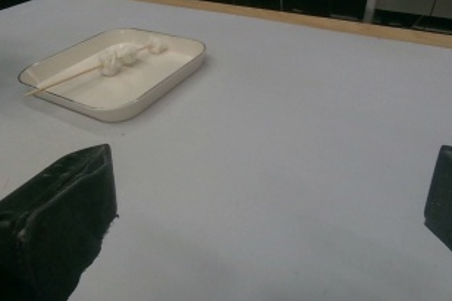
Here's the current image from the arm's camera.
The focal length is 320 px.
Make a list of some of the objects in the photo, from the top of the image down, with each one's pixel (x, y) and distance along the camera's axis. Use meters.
- white skewered food stick: [110, 62]; 0.343 m
- white rectangular tray: [119, 97]; 0.304 m

